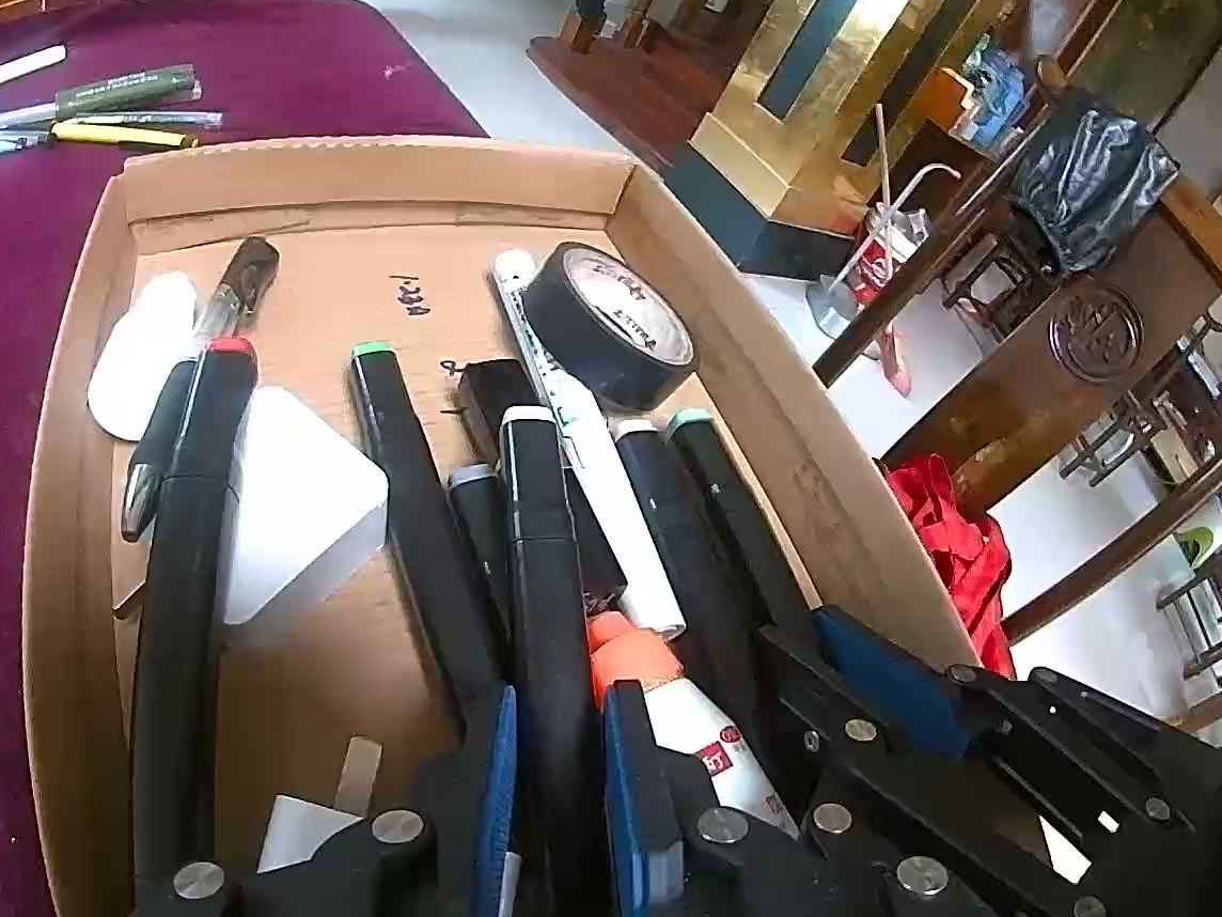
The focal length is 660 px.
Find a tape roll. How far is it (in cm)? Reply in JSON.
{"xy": [592, 310], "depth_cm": 17.7}
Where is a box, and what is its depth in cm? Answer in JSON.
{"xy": [385, 233], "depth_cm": 22.6}
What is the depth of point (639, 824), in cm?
7.9
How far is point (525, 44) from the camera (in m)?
2.612
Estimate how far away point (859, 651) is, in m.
0.152
